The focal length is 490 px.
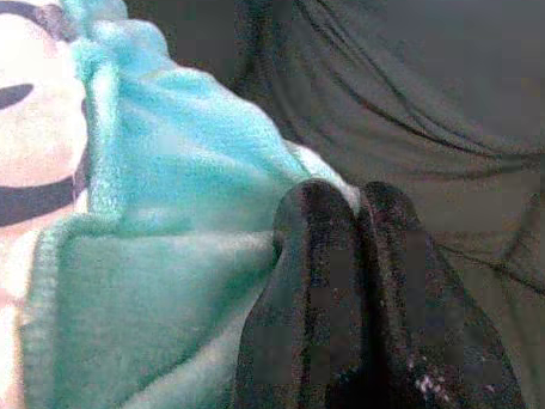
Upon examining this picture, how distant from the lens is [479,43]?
55.1 centimetres

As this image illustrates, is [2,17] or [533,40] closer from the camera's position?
[2,17]

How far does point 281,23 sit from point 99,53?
0.535 meters

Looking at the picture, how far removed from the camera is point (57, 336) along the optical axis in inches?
2.62

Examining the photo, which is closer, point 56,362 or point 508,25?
point 56,362

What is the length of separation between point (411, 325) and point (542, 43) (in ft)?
2.008

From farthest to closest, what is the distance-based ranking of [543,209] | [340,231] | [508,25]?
1. [543,209]
2. [508,25]
3. [340,231]

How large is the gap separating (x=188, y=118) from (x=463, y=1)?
0.523m

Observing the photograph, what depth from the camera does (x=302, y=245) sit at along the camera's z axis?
0.073 metres

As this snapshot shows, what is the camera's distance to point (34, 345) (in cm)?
6.5

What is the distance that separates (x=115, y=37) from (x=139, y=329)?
0.080 meters

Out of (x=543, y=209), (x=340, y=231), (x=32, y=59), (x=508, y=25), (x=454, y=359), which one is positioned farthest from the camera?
(x=543, y=209)

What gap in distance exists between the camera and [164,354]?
0.244 ft

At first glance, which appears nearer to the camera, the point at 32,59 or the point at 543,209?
the point at 32,59

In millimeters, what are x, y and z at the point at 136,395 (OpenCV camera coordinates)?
(-18, 26, 69)

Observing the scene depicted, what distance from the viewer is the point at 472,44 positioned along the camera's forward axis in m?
0.553

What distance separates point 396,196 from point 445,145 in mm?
579

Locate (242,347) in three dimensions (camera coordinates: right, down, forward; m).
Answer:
(-0.004, 0.019, 0.065)

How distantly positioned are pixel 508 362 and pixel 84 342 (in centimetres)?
5.6

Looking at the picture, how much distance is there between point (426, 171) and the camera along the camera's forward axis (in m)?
0.633

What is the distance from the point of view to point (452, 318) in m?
0.062

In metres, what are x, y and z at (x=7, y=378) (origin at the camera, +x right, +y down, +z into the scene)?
(-0.032, 0.021, 0.063)

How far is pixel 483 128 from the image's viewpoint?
612mm
